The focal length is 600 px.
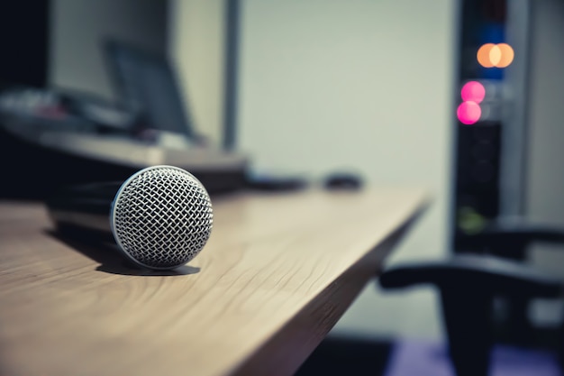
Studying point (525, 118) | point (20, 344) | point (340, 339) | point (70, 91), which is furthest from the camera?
point (525, 118)

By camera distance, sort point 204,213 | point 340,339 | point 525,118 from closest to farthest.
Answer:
point 204,213 → point 340,339 → point 525,118

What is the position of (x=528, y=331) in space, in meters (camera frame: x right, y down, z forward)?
(0.66, 0.38, 1.61)

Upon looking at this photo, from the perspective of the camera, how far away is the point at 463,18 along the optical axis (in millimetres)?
2627

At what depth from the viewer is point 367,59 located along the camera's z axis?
251cm

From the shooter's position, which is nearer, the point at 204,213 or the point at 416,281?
the point at 204,213

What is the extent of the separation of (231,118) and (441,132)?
2.92 feet

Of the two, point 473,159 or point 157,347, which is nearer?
point 157,347

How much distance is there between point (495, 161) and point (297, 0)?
5.48 ft

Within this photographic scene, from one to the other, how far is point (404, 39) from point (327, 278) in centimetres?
226

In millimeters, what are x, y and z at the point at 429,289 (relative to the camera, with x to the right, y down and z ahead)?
(611, 422, 2480)

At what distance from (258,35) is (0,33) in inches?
59.7

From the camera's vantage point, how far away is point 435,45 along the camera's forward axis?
8.07 feet

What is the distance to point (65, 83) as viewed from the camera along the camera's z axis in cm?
178

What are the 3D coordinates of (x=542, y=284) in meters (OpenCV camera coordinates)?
(0.32, 0.12, 0.73)

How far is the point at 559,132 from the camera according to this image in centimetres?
281

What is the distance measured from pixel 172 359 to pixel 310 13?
249 centimetres

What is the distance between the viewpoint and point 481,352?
29.4 inches

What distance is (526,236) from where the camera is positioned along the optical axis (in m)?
1.36

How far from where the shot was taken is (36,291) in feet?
1.01

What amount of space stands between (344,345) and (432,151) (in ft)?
2.82

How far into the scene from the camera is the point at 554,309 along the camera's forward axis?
2762mm
